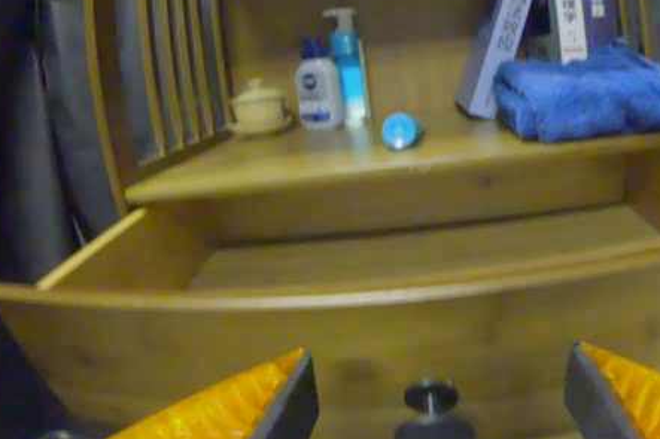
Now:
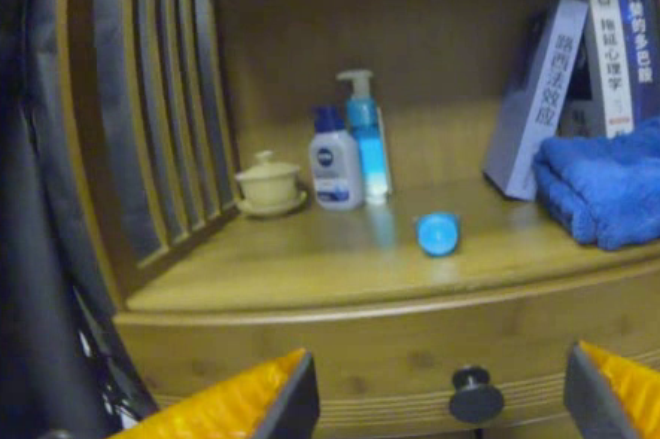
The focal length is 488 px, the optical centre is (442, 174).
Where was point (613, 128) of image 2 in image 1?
[568, 56]
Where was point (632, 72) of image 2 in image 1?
[585, 7]
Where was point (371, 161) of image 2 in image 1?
[352, 87]
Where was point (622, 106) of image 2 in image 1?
[576, 37]
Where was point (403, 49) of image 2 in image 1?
out of view
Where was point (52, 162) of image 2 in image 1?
[61, 100]
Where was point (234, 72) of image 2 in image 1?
[232, 13]
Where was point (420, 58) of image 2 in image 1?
[400, 1]
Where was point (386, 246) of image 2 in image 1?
[357, 148]
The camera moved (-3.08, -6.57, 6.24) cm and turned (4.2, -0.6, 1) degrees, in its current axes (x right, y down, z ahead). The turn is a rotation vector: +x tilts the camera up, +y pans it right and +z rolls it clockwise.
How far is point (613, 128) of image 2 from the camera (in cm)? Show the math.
Same point in image 1: (568, 56)
Lens distortion: too large to triangulate
Estimated depth ≈ 51.4 cm
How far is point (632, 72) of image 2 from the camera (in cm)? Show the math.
Same point in image 1: (585, 7)
Lens distortion: too large to triangulate
Estimated depth ≈ 49.8 cm
